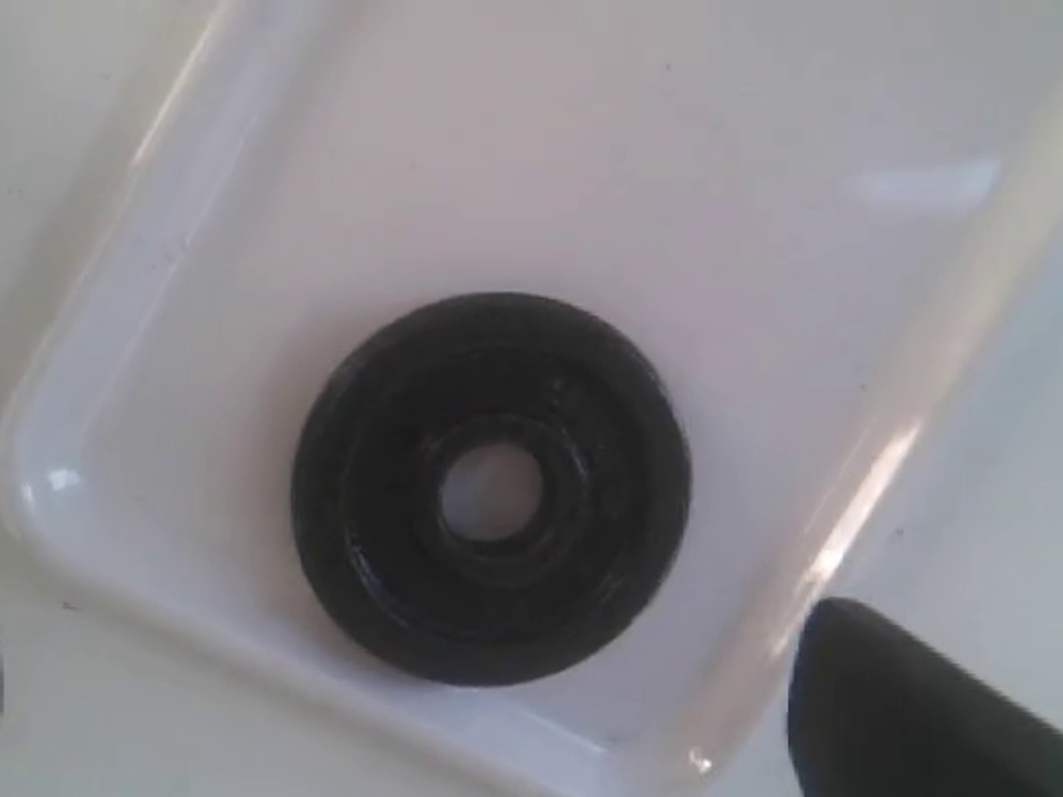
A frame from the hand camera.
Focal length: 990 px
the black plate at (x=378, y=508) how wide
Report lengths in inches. Roughly 4 inches.
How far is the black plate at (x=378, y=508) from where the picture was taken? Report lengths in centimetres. Roughly 23 centimetres.
